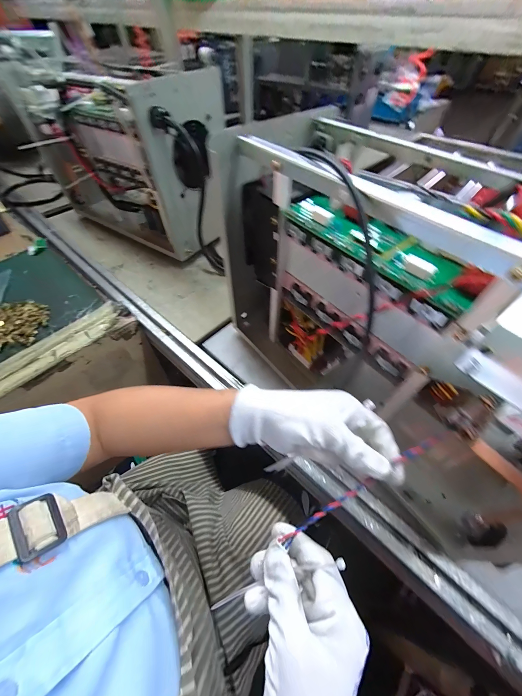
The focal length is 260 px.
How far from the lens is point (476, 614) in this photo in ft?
0.919

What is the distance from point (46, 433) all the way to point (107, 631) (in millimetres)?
165

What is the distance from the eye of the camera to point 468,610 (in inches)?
11.06

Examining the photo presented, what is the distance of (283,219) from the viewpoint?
0.951ft

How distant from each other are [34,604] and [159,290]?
0.527 meters

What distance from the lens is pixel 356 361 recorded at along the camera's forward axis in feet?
1.413

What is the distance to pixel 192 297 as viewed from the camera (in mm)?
575

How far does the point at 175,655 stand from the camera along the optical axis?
0.190 metres

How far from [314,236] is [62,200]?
99.1cm

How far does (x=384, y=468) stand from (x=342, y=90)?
1.752m

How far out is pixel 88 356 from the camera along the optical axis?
0.498 meters

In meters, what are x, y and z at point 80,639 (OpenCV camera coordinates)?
(-0.113, 0.182, 0.161)

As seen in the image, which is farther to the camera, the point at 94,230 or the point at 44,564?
the point at 94,230

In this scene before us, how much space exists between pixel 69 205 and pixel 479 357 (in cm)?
112.2

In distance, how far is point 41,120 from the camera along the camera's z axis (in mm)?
619

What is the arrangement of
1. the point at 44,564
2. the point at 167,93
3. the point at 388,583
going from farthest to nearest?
1. the point at 388,583
2. the point at 167,93
3. the point at 44,564

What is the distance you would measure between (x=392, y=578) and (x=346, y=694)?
0.853 meters

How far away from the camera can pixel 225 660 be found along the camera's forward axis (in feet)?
1.130

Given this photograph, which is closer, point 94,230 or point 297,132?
point 297,132

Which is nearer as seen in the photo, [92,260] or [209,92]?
[209,92]

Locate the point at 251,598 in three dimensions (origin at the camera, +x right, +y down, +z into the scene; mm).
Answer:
(-7, 200, 205)

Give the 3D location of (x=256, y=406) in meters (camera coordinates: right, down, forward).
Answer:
(-0.005, 0.055, 0.240)

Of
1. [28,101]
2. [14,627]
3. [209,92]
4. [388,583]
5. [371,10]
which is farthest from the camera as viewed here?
[388,583]
